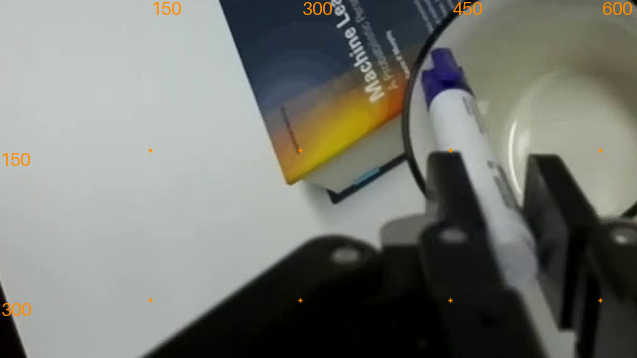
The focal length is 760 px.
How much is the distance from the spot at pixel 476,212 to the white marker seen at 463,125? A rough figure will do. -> ~6 centimetres
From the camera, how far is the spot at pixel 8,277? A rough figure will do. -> ~52 centimetres
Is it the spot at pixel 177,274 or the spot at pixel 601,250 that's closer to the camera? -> the spot at pixel 601,250
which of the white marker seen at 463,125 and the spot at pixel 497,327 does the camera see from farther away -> the white marker seen at 463,125
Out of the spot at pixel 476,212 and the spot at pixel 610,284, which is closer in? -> the spot at pixel 610,284
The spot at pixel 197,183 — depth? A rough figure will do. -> ~44 centimetres
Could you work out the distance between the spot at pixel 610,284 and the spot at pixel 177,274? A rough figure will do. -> ~35 centimetres
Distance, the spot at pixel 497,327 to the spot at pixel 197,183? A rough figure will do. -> ~36 centimetres
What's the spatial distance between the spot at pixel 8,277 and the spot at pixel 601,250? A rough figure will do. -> ~47 centimetres
